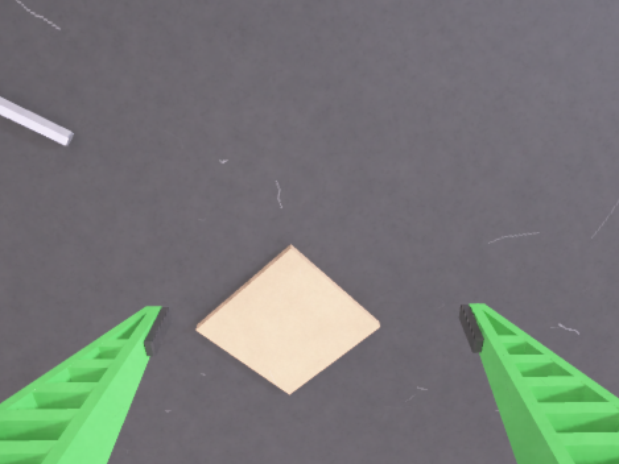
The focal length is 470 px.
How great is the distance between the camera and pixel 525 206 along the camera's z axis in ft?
0.61

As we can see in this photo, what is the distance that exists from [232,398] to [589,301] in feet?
0.57

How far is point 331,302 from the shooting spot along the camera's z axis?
0.20m

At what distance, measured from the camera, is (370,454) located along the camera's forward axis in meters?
0.25

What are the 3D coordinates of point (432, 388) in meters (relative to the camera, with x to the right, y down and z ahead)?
(0.062, 0.078, 0.232)

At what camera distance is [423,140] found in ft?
0.56

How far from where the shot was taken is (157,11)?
0.493 feet

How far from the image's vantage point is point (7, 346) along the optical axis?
8.15 inches

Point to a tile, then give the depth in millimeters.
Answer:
[288, 322], 204 millimeters

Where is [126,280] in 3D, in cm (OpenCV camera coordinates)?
(-7.3, 1.9, 19.5)

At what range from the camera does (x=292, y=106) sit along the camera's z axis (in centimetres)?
16.5

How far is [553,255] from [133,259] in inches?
6.87

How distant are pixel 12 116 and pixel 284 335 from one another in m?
0.13

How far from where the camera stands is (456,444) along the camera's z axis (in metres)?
0.25
